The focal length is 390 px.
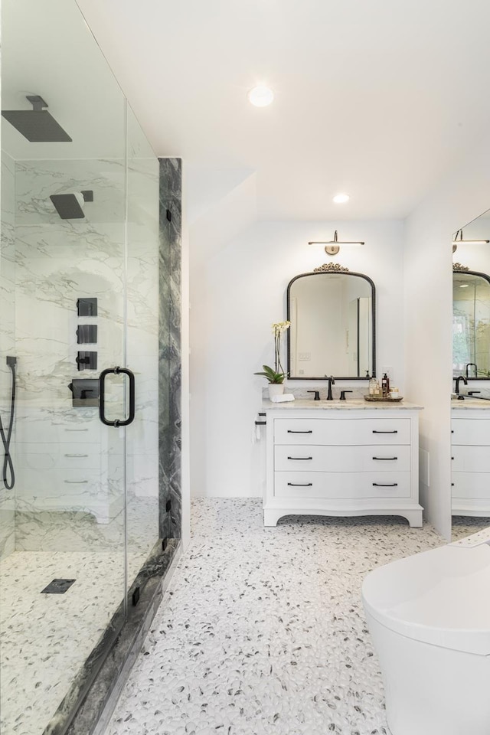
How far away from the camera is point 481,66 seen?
161cm

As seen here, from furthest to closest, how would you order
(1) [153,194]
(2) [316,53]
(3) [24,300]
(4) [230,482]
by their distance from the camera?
1. (4) [230,482]
2. (1) [153,194]
3. (2) [316,53]
4. (3) [24,300]

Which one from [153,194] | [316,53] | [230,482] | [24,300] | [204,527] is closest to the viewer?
[24,300]

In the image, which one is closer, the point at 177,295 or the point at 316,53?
the point at 316,53

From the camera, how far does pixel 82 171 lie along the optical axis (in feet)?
4.54

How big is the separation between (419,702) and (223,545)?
4.86ft

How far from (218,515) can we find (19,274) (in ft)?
7.38

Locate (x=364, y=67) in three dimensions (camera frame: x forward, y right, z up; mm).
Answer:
(1606, 492, 1231)

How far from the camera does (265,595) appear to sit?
1939 millimetres

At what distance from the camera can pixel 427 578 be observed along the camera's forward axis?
1.28 metres

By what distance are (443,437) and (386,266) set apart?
1509 mm

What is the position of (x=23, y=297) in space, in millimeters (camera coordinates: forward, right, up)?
(1238, -702, 222)

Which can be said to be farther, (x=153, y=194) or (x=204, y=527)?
(x=204, y=527)

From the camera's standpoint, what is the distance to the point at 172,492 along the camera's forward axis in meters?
2.33

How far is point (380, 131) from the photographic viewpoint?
6.73 ft

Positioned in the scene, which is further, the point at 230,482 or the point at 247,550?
the point at 230,482

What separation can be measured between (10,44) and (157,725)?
199 centimetres

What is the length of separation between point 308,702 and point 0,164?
188cm

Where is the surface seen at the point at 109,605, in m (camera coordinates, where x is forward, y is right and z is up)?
(1.49, -0.52, -0.91)

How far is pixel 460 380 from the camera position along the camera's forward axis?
2395 mm

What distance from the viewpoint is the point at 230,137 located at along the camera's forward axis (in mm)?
2125

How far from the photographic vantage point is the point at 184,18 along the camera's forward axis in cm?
138

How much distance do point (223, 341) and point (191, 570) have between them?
5.74 ft
